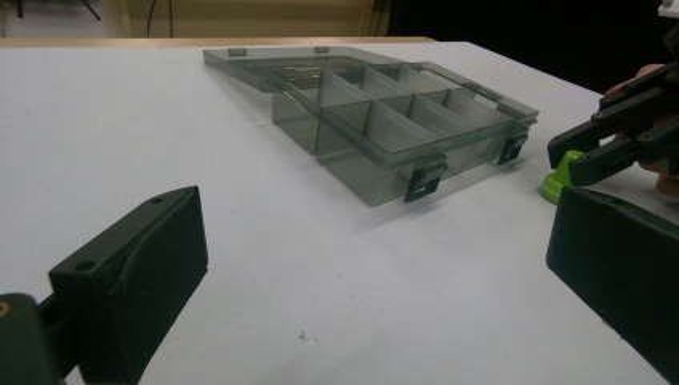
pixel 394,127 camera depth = 246 millimeters
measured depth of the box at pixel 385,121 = 252 millimeters
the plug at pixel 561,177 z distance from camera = 262 millimeters
